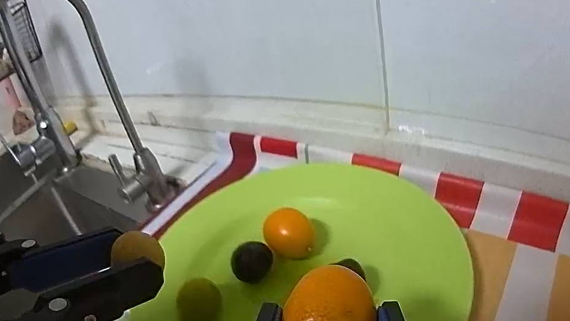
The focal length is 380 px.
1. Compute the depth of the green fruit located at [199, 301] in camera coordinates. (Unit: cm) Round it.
About 21cm.
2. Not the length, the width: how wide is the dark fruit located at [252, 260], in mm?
About 27mm.
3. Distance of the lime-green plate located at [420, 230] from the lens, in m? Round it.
About 0.24m.
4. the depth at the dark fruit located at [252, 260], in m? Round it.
About 0.23m.
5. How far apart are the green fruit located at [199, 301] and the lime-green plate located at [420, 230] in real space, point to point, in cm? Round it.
About 15cm.
